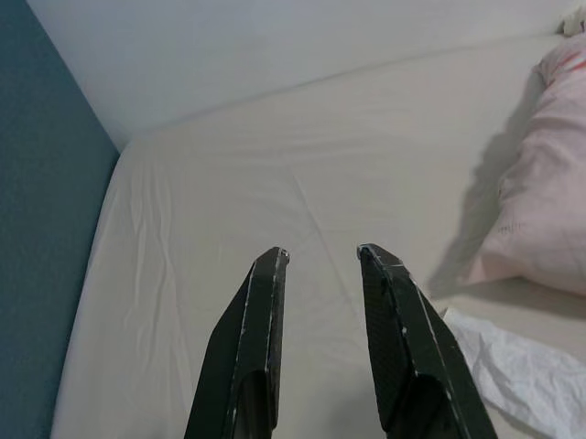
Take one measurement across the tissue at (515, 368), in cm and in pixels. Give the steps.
True size: about 8.1 cm
Edges: (499, 410), (528, 339)
Size in the image = sqrt((528 - 499)^2 + (410 - 339)^2) = 77 px
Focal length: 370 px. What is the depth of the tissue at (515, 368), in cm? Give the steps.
Distance from the camera = focal length * true size / size in the image = 370 * 8.1 / 77 = 38.9 cm
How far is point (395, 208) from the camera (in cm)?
57.4
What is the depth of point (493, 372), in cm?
37.9
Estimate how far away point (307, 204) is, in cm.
62.5
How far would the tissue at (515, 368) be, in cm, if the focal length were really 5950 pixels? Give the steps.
Distance from the camera = focal length * true size / size in the image = 5950 * 8.1 / 77 = 625.9 cm
